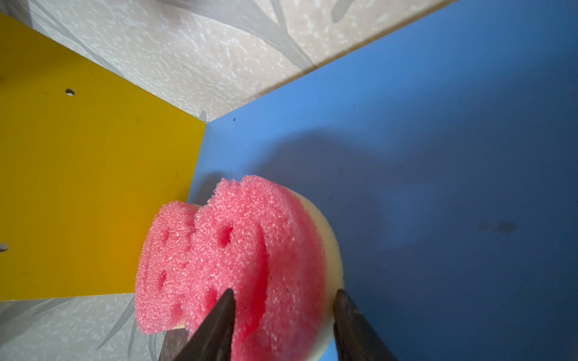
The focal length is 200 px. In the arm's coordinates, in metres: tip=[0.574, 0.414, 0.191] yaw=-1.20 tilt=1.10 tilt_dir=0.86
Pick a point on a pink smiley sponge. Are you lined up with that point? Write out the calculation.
Pink smiley sponge: pixel (256, 243)
Where the gripper would land if lowered vertically: (279, 297)
Gap right in the picture ≈ -0.007 m
Gap up in the picture ≈ 0.022 m
Picture right, in the arm's axes = (cos(yaw), sin(yaw)) = (cos(-1.20), sin(-1.20)) = (0.362, -0.932)
Picture up, in the arm's axes = (-sin(yaw), cos(yaw)) = (0.932, 0.362)
Move = gap right × picture right + gap up × picture up = -0.007 × (0.362, -0.932) + 0.022 × (0.932, 0.362) = (0.018, 0.014) m
New position = tip + move = (0.574, 0.414) + (0.018, 0.014) = (0.592, 0.428) m
Distance to move = √(0.018² + 0.014²) = 0.023 m
Lined up (within 0.02 m)? 0.023 ≥ 0.02, so no
